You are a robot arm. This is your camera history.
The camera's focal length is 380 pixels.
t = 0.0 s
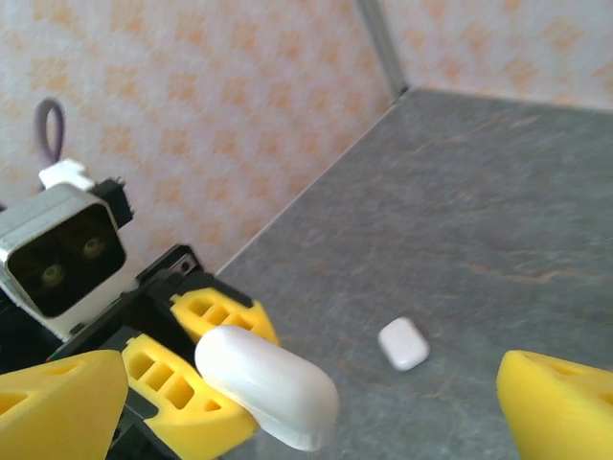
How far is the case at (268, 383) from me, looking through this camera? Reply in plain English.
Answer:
The distance between the lens and the case at (268, 383) is 13.3cm.
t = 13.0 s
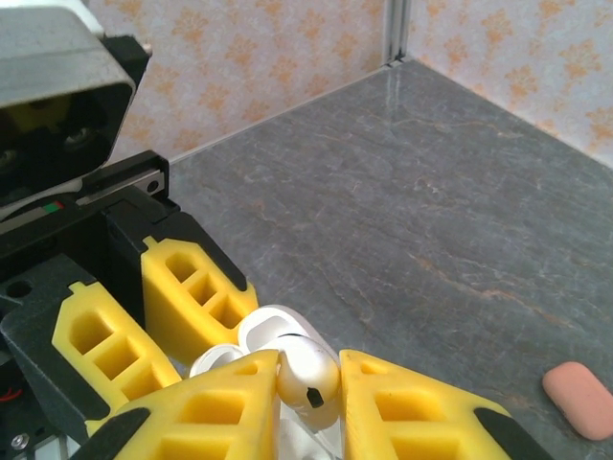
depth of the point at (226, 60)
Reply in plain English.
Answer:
Along the camera's viewing axis, the point at (226, 60) is 64.3cm out.
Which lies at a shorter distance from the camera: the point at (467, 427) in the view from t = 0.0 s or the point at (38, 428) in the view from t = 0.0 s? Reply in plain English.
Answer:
Comparing the point at (467, 427) in the view from t = 0.0 s with the point at (38, 428) in the view from t = 0.0 s, the nearer to the camera is the point at (38, 428) in the view from t = 0.0 s.
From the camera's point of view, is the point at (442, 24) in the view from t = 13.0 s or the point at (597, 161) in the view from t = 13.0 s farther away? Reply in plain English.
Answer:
When the point at (597, 161) in the view from t = 13.0 s and the point at (442, 24) in the view from t = 13.0 s are compared by camera distance, the farther is the point at (442, 24) in the view from t = 13.0 s.
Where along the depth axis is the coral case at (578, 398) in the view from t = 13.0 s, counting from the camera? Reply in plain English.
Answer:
The depth of the coral case at (578, 398) in the view from t = 13.0 s is 32.2cm.
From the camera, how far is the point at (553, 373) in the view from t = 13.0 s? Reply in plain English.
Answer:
The distance between the camera and the point at (553, 373) in the view from t = 13.0 s comes out to 33.8cm.
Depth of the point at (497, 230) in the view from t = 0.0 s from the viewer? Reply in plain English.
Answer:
The picture puts the point at (497, 230) in the view from t = 0.0 s at a depth of 49.2cm.
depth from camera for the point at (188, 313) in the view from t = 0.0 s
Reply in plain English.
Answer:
The range from the camera to the point at (188, 313) in the view from t = 0.0 s is 17.7cm.
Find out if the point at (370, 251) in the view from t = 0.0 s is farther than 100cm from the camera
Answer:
No.
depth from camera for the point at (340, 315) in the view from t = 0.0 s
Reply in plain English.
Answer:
The depth of the point at (340, 315) in the view from t = 0.0 s is 52.5cm.
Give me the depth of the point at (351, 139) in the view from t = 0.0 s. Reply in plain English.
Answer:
The point at (351, 139) in the view from t = 0.0 s has a depth from the camera of 87.7cm.
